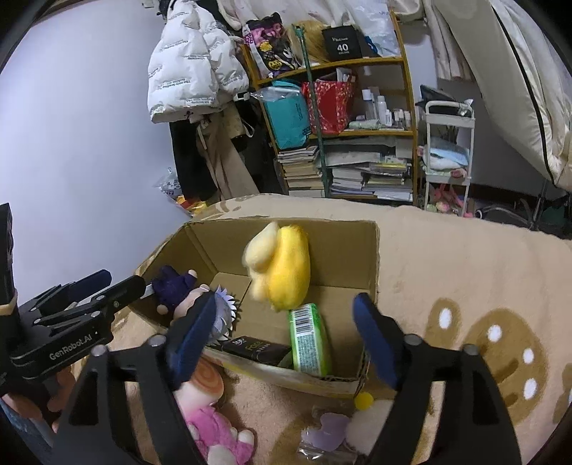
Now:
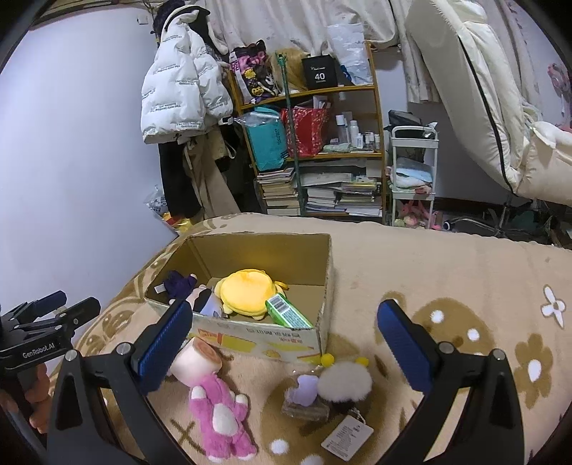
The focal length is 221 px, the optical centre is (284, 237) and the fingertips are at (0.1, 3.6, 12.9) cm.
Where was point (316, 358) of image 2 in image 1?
[349, 396]
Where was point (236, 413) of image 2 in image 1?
[238, 455]
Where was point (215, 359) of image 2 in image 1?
[213, 386]
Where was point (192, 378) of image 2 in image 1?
[183, 411]
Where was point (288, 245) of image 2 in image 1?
[317, 234]
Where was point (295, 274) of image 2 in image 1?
[329, 273]
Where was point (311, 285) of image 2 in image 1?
[352, 288]
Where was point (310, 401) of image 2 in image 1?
[333, 446]
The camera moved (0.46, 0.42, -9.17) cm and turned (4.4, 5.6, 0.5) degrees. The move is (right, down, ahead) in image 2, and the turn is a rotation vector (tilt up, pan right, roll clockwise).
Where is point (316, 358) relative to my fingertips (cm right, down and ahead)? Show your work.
Match in image 1: (349, 396)
Lens distortion: too large to triangulate
Depth ≈ 23.5 cm
Right of the camera ≈ 3.8 cm
Down from the camera ≈ 14.5 cm
Offset = (right, down, depth) − fingertips = (3.8, 14.5, 23.5) − (0.1, 3.6, 12.9) = (3.7, 10.9, 10.6) cm
Between the fingers? no
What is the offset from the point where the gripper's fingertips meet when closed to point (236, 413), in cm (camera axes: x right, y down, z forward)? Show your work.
Match in image 1: (238, 455)
Lens distortion: too large to triangulate
Depth ≈ 19.7 cm
Right of the camera ≈ -5.7 cm
Down from the camera ≈ 21.0 cm
Offset = (right, down, depth) − fingertips = (-5.7, 21.0, 19.7) − (0.1, 3.6, 12.9) = (-5.8, 17.4, 6.8) cm
Between the fingers? no
